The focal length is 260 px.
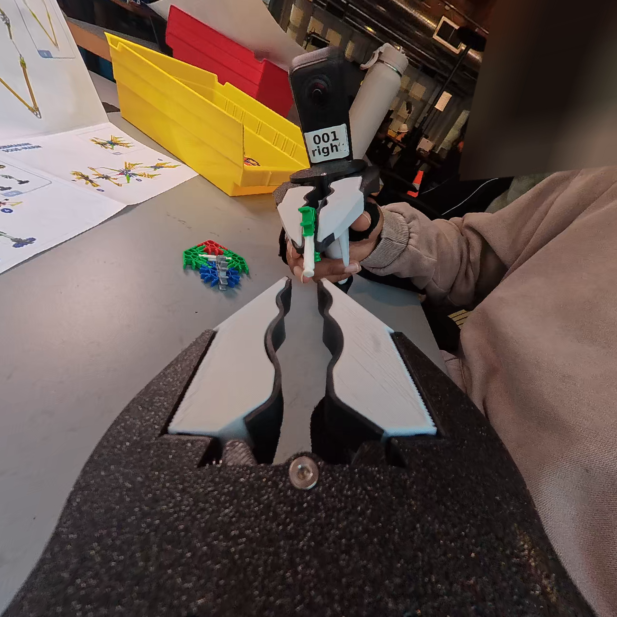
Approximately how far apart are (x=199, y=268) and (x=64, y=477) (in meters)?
0.182

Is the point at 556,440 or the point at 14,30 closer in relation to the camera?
the point at 556,440

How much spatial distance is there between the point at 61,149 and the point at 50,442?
35.3cm

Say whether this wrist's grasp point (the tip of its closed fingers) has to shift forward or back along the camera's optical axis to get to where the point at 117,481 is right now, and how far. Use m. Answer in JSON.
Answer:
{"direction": "back", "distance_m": 0.099}

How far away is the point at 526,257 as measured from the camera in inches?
12.31

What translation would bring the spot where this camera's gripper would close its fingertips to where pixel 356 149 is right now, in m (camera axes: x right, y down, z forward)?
(0.130, -0.420, 0.554)

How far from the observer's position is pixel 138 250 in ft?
0.800

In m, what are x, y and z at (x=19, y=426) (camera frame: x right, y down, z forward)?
(-0.143, 0.058, 0.128)

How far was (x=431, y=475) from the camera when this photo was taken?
5.5cm

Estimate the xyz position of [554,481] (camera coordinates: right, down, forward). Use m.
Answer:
(0.178, 0.126, 0.188)

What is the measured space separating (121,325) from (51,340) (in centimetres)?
3.6

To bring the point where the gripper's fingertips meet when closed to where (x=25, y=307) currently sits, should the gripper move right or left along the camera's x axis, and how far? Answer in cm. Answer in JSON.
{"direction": "left", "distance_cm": 18.3}

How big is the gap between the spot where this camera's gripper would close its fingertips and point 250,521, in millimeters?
119

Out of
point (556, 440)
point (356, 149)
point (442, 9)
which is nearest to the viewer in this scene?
point (556, 440)

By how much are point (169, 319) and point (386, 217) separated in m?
0.278

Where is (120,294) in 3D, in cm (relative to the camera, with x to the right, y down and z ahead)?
(-14.7, -1.1, 20.3)

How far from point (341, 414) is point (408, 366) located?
0.091 feet

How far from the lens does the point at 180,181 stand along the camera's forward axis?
0.372 m

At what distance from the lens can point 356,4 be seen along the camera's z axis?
4.572 m

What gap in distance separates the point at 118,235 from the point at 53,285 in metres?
0.082

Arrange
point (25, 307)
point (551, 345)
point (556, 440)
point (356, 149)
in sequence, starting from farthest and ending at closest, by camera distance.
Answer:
1. point (356, 149)
2. point (551, 345)
3. point (556, 440)
4. point (25, 307)

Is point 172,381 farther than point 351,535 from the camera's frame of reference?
Yes

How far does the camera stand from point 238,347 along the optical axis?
89 millimetres

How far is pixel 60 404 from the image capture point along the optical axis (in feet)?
0.459

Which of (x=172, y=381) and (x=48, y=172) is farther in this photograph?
(x=48, y=172)

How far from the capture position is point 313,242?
5.96 inches

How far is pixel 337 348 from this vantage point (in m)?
0.102
